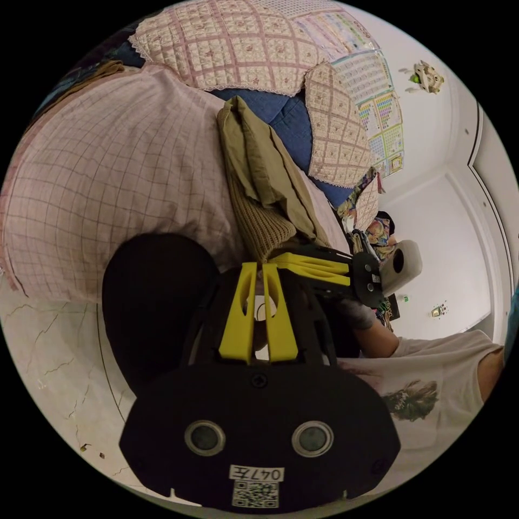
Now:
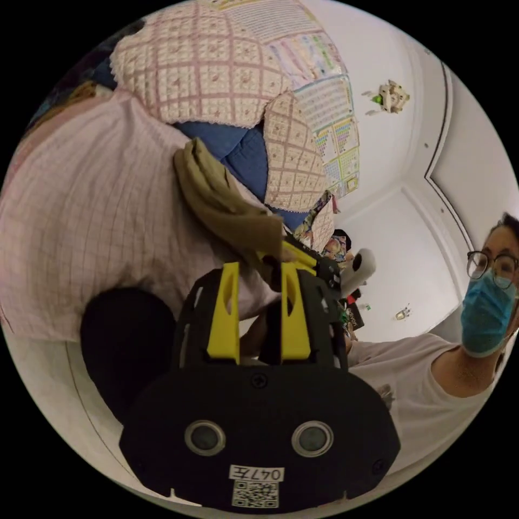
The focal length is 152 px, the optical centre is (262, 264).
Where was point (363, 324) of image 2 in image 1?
[398, 316]
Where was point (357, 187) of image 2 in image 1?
[401, 167]
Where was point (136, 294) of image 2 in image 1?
[178, 238]
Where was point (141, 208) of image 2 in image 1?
[189, 151]
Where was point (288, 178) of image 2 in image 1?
[333, 149]
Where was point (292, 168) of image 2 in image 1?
[337, 139]
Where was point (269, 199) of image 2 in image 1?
[313, 171]
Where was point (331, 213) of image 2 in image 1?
[375, 192]
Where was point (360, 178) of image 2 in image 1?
[404, 158]
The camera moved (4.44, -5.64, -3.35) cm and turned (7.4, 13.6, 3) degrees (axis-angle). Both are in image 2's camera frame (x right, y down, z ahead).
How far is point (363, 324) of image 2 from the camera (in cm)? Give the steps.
In image 1: (398, 316)
Lens distortion: too large to triangulate
Depth ≈ 255.7 cm
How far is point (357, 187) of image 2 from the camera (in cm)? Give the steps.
In image 1: (401, 167)
Lens distortion: too large to triangulate
Depth ≈ 236.1 cm
